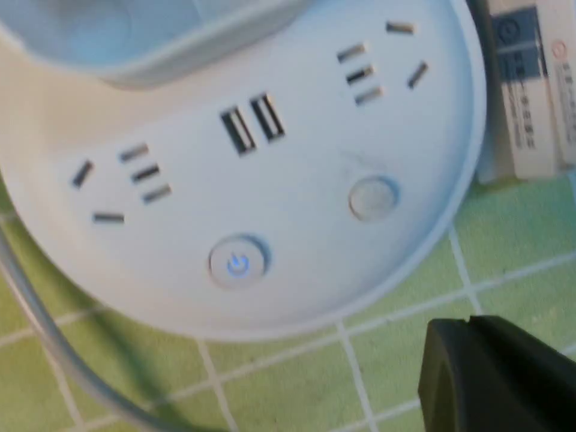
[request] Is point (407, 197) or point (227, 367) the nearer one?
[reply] Point (407, 197).
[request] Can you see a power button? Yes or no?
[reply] Yes.
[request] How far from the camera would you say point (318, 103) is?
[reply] 15.6 cm.
